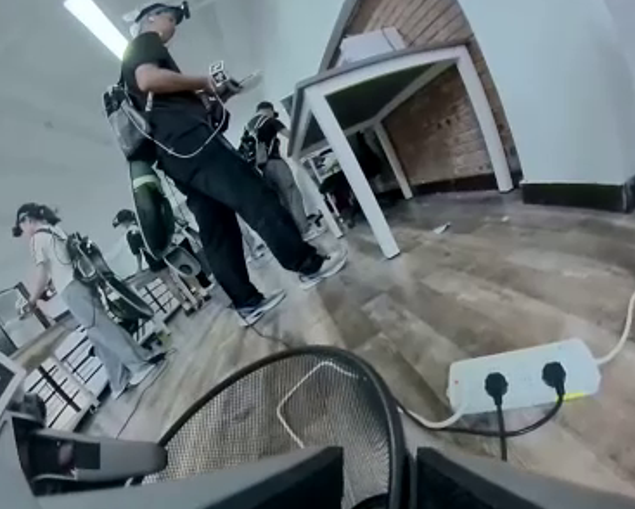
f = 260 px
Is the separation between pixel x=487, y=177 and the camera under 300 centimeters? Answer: Yes.
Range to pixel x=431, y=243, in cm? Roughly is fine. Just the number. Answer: 102
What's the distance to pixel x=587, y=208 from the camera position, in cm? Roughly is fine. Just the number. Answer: 59
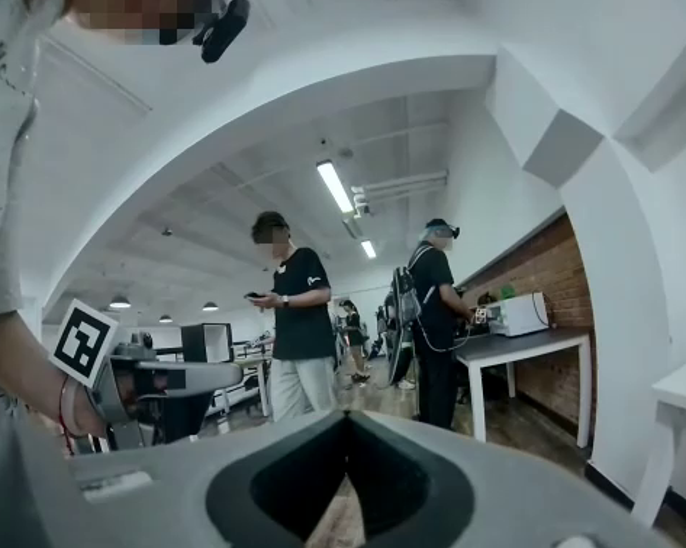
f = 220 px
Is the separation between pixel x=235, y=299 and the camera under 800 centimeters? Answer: Yes.
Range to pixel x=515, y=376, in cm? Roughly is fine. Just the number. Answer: 176
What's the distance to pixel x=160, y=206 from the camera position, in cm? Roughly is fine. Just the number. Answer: 307
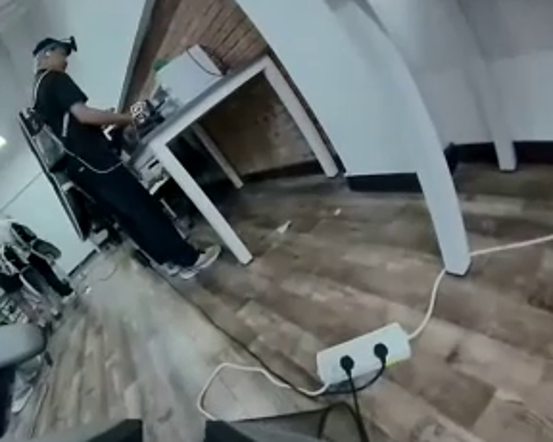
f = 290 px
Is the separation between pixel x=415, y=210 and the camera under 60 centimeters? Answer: No.
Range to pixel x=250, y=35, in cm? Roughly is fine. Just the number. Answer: 146
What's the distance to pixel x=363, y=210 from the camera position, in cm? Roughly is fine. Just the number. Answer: 129
